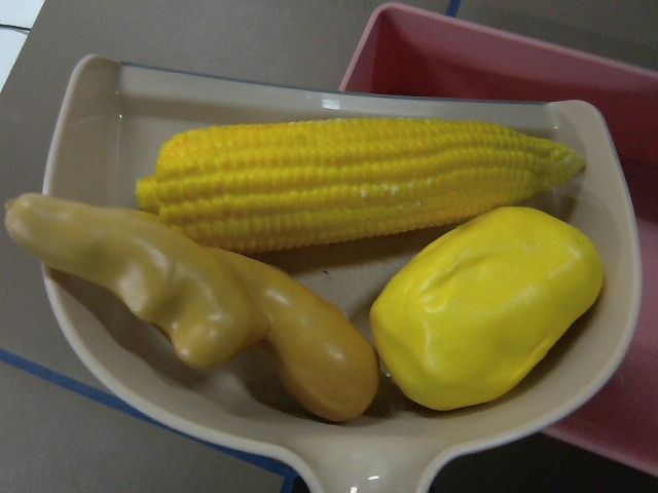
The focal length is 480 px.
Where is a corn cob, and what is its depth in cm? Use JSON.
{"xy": [350, 180], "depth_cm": 17.3}
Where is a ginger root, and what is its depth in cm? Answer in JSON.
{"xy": [207, 298], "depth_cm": 14.4}
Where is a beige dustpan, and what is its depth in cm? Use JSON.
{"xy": [94, 114], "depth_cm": 20.3}
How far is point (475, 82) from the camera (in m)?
0.380
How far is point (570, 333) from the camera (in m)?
0.181
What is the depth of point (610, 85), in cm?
33.1
